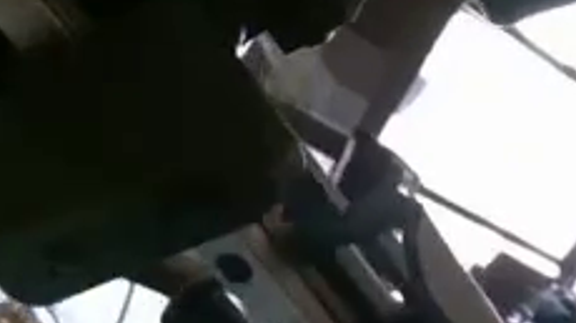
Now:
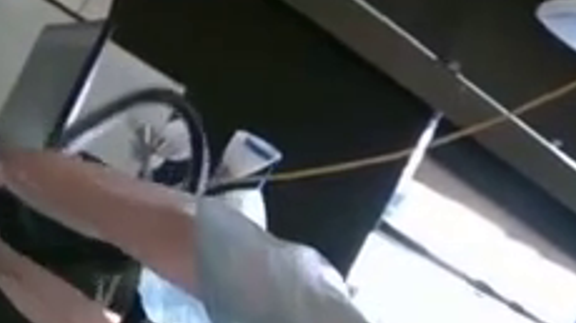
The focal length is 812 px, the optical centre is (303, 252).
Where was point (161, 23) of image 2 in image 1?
out of view
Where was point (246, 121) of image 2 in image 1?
out of view
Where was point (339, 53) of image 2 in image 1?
out of view
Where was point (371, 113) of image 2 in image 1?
out of view
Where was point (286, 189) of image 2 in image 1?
out of view
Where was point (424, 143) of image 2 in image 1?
out of view
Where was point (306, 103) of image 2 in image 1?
out of view
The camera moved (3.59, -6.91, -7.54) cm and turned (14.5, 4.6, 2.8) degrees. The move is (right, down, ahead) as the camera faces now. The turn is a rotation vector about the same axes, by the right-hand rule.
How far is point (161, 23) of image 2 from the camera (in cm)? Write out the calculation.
In image 1: out of view, so can't triangulate
Estimated depth ≈ 308.0 cm
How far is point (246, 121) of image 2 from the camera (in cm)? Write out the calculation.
In image 1: out of view, so can't triangulate
Estimated depth ≈ 326.7 cm
